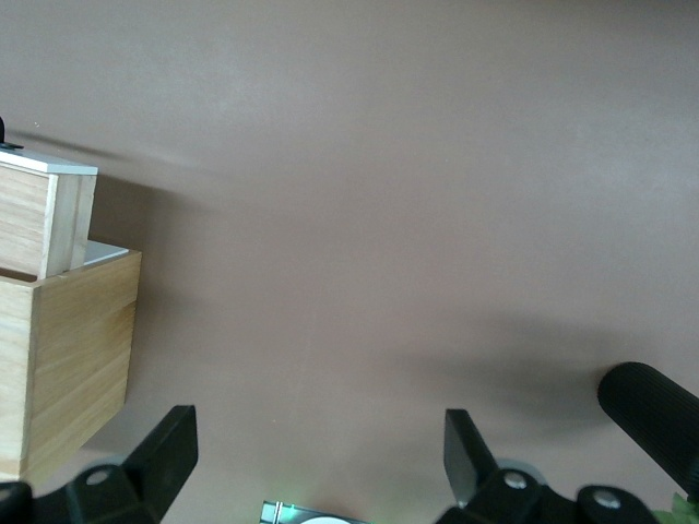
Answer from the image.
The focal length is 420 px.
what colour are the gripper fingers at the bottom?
black
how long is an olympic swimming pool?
an olympic pool is 50 metres long.
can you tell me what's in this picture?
a plain greyish-beige surface with a couple of stacked boxes at one edge, two gripper fingers along the bottom and a ribbed cylinder poking in from the side.
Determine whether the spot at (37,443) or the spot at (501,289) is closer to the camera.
the spot at (37,443)
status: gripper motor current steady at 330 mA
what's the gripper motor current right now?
330 mA
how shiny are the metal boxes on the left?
they look like wood, not metal
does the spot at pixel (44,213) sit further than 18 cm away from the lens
yep
